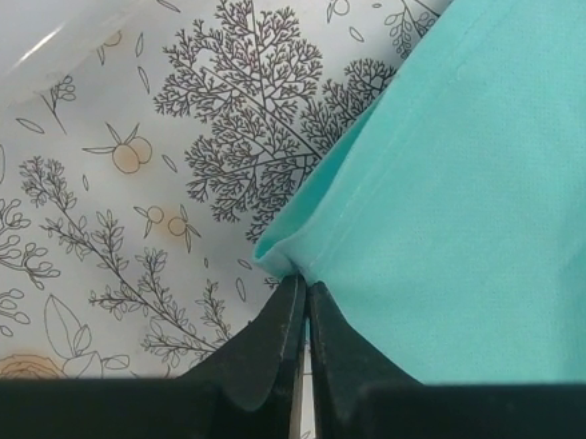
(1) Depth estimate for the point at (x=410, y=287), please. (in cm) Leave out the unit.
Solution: 19.3
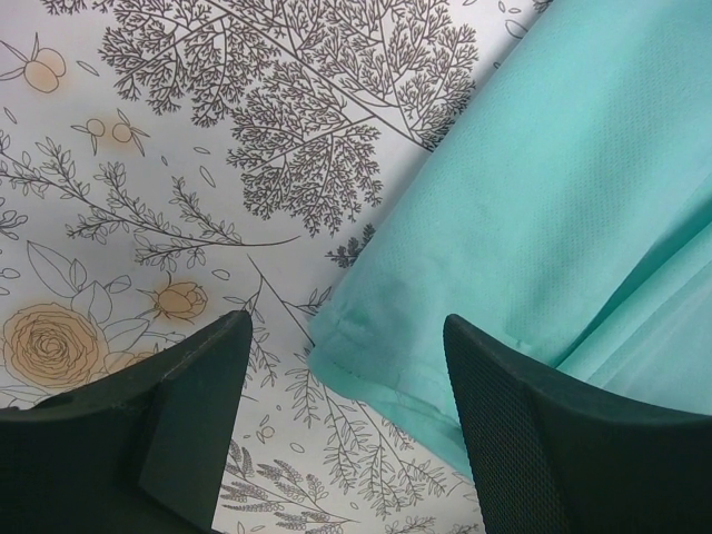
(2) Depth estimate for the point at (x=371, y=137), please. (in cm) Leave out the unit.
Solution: 16.8
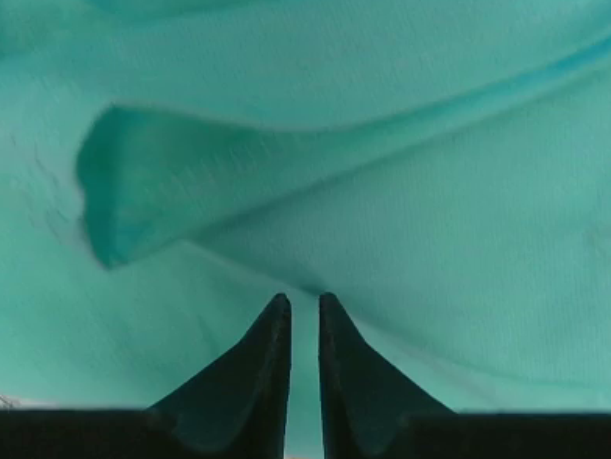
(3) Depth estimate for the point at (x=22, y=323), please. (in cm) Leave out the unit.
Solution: 16.6
